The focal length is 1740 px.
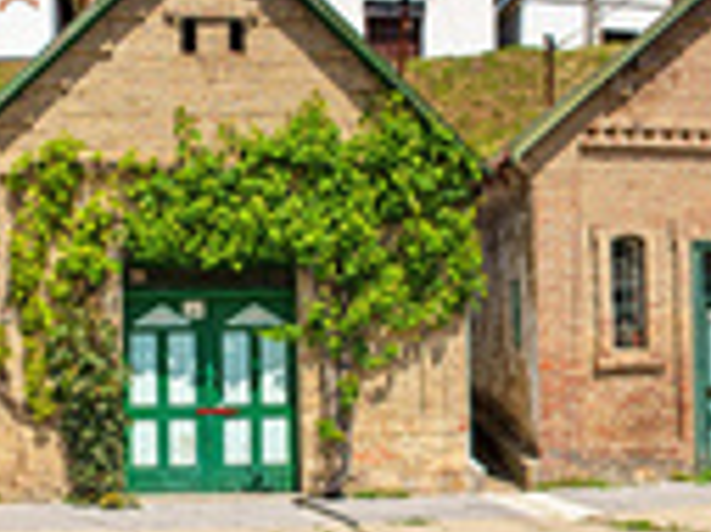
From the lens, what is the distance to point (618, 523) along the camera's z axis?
1364 centimetres

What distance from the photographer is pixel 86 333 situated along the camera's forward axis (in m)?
14.6

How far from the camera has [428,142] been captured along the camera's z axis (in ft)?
50.1

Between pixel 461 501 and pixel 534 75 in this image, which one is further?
pixel 534 75

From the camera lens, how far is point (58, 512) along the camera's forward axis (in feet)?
45.9

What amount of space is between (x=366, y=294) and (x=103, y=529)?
128 inches

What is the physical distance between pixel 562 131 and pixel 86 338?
189 inches

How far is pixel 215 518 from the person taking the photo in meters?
13.7

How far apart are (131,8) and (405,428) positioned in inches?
173

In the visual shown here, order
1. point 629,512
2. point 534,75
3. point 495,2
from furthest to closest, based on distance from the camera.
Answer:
point 495,2
point 534,75
point 629,512

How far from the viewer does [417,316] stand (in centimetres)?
1508

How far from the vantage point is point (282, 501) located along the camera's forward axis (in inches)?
580

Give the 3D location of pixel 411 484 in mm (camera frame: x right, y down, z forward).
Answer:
(446, 1886, 15298)

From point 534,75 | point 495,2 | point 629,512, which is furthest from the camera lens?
point 495,2

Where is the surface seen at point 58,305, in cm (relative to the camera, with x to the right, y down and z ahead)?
(-257, 33, 1477)

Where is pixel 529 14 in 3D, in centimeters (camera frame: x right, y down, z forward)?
(387, -577, 3993)

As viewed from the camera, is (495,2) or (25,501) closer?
(25,501)

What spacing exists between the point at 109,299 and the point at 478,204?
3.76 metres

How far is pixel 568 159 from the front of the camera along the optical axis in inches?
635

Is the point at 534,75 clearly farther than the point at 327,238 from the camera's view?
Yes

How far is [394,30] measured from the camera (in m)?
38.6

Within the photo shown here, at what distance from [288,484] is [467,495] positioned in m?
1.55

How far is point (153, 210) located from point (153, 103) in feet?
3.25
